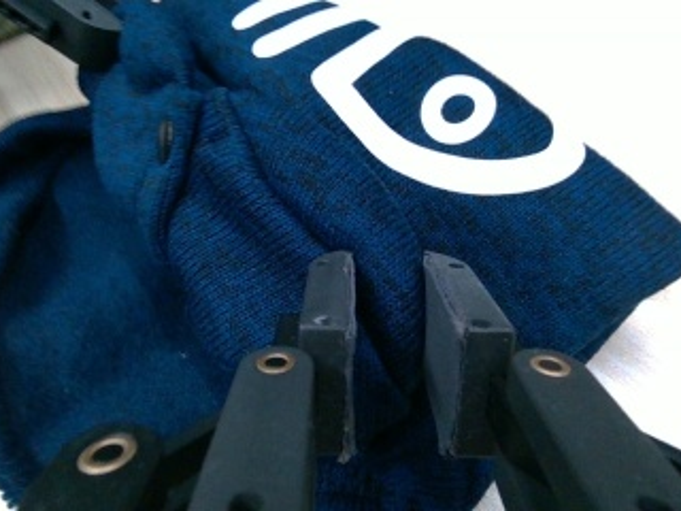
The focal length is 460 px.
Note to self: check how much farther the spot at pixel column 130, row 239 is from the camera than the spot at pixel column 611, row 307. Tell me briefly. By about 54 mm.
the spot at pixel column 464, row 482 further from lens than the spot at pixel column 105, row 30
Answer yes or no. No
Estimate, in the real 3D scene, the distance from the spot at pixel column 98, row 50 to the spot at pixel column 201, row 192. Tell me briefly. 72 mm
